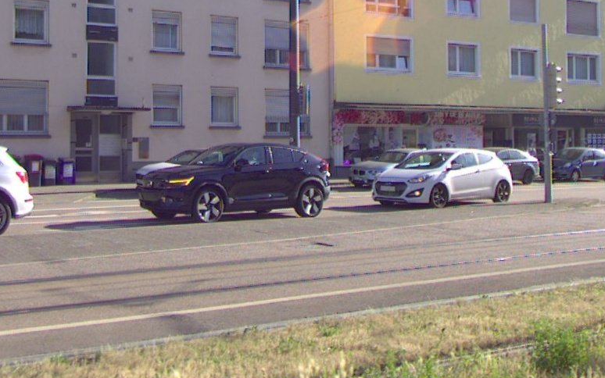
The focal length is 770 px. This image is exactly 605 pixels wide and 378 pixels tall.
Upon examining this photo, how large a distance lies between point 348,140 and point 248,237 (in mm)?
30023

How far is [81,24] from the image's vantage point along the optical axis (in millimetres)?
26539

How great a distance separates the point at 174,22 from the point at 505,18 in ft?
61.8

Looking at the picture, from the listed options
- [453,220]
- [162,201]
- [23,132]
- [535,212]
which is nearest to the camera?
[453,220]

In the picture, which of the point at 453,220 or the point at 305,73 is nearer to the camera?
the point at 453,220

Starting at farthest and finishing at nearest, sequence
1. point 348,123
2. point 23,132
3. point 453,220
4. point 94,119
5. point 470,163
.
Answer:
point 348,123 > point 94,119 > point 23,132 > point 470,163 > point 453,220

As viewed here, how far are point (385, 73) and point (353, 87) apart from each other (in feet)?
6.53

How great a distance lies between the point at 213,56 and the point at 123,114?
14.6 ft

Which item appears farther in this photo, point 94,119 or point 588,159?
point 588,159

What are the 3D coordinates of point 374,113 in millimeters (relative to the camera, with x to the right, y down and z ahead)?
(3153, -3319, 35834)

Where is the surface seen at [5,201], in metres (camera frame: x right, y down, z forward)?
(-5.13, 0.25, 12.79)

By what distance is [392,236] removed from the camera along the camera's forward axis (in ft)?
38.0

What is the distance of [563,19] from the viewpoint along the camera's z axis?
141 ft

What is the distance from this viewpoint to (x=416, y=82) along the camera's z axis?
120 feet

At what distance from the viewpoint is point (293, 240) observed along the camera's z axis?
1095 centimetres

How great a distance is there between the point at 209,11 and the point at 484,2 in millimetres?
15767

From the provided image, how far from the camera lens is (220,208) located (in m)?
16.1

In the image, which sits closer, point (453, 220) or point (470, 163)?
point (453, 220)

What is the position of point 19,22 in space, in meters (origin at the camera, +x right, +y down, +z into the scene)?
(-11.37, -6.39, 29.27)

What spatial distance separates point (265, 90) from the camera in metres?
31.7

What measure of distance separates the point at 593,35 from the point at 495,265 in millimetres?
39059

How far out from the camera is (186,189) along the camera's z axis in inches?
597

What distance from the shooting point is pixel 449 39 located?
126 feet
